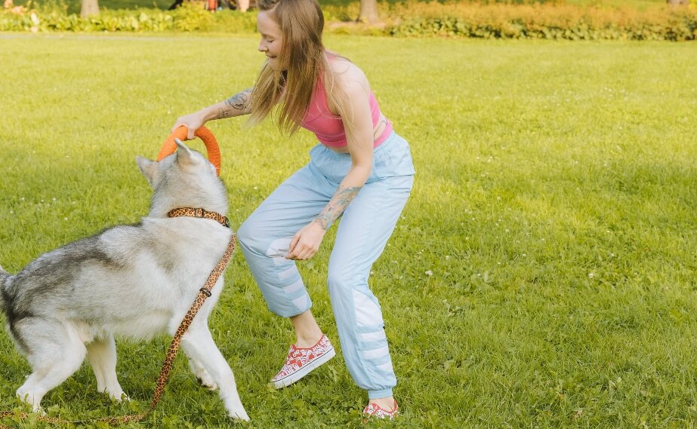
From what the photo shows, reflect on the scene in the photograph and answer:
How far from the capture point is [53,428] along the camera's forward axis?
3.90 metres

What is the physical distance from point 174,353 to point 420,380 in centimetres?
144

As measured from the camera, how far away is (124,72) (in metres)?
16.1

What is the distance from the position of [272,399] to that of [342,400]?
0.38 m

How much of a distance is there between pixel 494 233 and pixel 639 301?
5.17ft

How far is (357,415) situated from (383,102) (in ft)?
31.1

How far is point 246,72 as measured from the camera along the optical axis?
16220 mm

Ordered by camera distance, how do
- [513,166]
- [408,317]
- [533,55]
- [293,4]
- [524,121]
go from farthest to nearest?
[533,55]
[524,121]
[513,166]
[408,317]
[293,4]

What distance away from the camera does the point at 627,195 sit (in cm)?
798

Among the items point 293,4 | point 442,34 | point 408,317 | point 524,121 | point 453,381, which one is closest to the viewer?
point 293,4

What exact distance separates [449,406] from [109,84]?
1189cm

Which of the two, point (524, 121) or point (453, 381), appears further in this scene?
point (524, 121)

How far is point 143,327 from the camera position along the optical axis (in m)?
4.00

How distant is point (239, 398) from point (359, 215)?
1.16 m

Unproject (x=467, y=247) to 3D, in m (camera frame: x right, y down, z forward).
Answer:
(0.97, 0.27, 6.70)

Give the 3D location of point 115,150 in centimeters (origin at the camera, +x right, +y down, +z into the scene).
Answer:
(-274, -75, 951)

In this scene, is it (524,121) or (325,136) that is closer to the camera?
(325,136)

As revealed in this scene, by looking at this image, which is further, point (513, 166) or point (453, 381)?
point (513, 166)

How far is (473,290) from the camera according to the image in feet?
19.6

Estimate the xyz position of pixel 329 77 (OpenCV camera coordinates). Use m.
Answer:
(-0.09, -0.64, 3.83)

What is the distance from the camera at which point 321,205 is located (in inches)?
176

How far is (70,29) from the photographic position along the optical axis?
2566 centimetres

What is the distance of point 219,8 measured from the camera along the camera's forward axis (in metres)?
31.6
